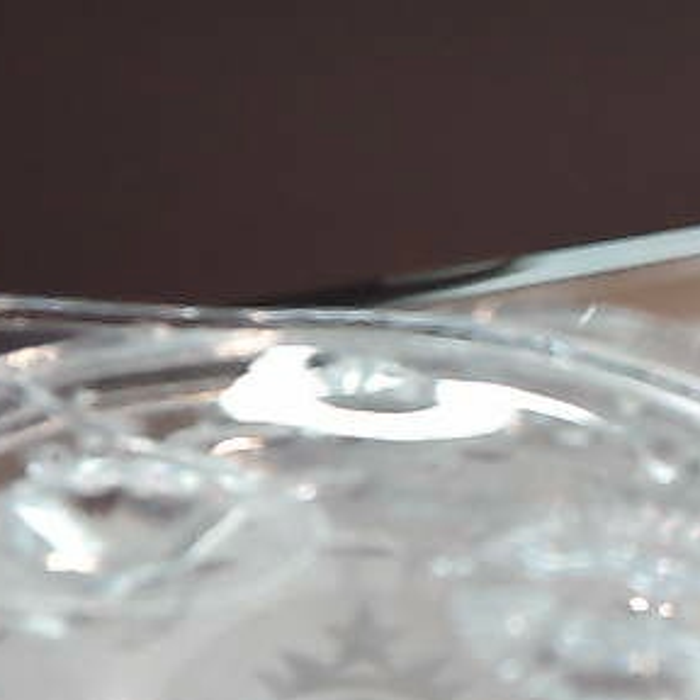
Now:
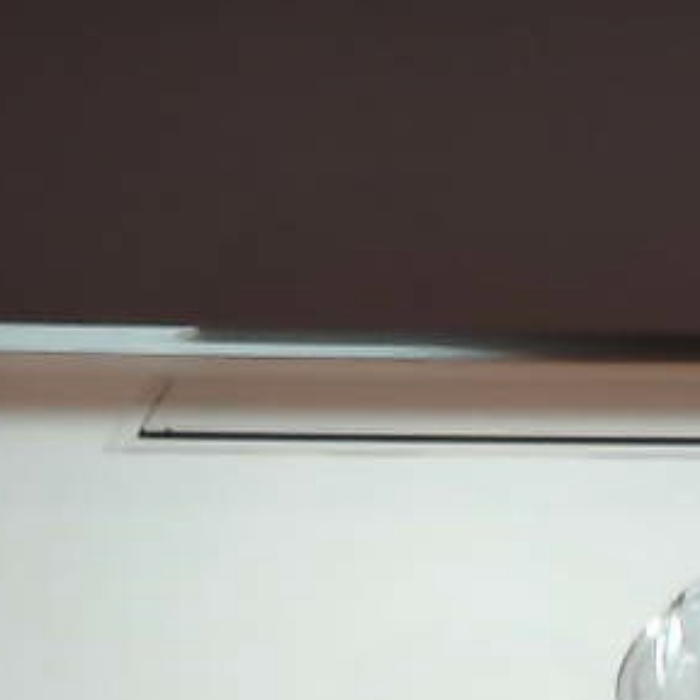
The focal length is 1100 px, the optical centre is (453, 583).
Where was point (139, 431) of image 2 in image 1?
out of view
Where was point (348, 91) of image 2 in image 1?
out of view
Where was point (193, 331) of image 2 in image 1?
out of view
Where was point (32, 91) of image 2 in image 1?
out of view
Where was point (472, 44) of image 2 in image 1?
out of view
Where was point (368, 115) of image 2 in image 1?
out of view
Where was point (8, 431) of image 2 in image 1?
out of view
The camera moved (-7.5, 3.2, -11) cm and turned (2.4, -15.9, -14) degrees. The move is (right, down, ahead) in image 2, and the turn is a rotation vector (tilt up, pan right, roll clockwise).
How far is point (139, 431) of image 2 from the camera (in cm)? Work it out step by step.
Match in image 1: out of view, so can't triangulate
Depth ≈ 60.5 cm
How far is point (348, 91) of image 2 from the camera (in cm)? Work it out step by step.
Match in image 1: out of view, so can't triangulate
Depth ≈ 62.2 cm
